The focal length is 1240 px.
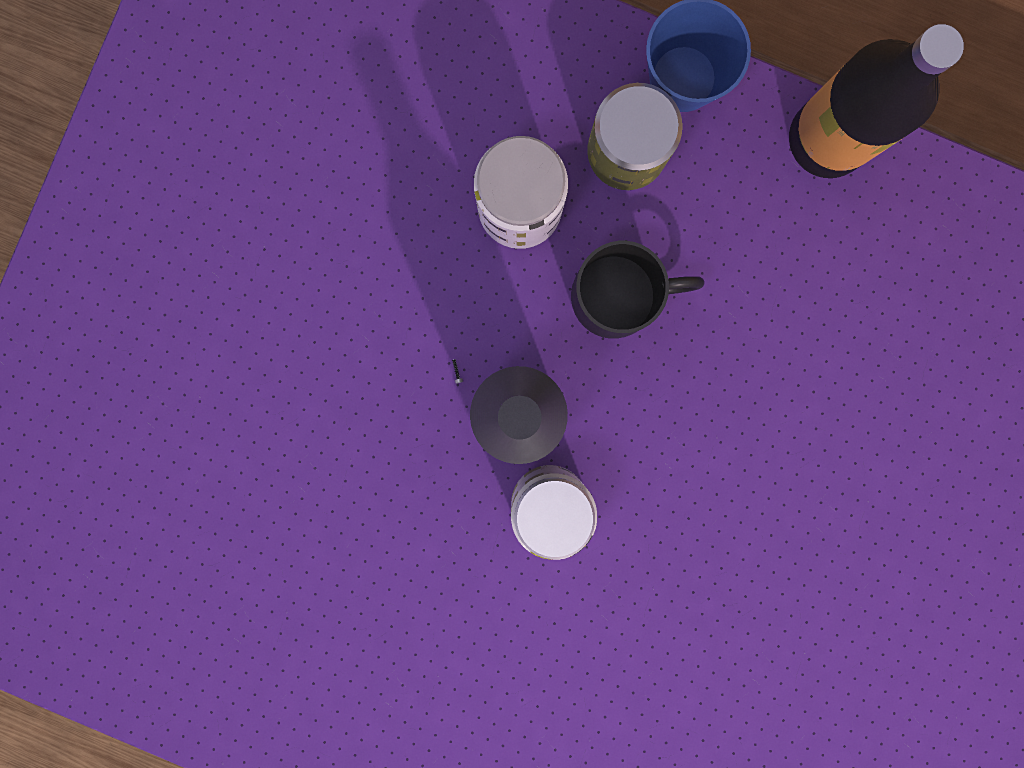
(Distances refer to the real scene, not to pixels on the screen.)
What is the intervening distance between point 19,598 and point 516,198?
59.4 centimetres

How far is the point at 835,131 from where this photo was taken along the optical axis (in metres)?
1.017

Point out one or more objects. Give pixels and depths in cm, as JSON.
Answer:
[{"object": "bottle", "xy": [872, 102], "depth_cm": 94.2}, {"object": "cup", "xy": [697, 52], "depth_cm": 115.0}]

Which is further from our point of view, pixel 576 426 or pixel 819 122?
pixel 576 426

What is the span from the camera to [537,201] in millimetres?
1003

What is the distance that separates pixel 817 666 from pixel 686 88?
1.796ft

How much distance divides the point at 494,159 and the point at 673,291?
223 mm

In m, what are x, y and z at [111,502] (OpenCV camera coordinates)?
(-0.370, 0.110, 1.150)

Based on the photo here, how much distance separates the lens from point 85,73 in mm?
1913

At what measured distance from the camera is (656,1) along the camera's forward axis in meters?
1.883

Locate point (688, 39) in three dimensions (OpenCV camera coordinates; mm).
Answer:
(161, -314, 1133)

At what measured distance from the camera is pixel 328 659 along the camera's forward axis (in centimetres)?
114.8

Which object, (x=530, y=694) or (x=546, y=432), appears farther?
(x=530, y=694)

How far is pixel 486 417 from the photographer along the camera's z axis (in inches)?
36.74

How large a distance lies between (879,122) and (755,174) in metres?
0.207

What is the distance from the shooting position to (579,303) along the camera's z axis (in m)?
1.054

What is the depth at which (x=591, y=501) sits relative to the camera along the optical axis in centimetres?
101.7

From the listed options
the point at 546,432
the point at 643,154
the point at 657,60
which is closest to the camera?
the point at 546,432
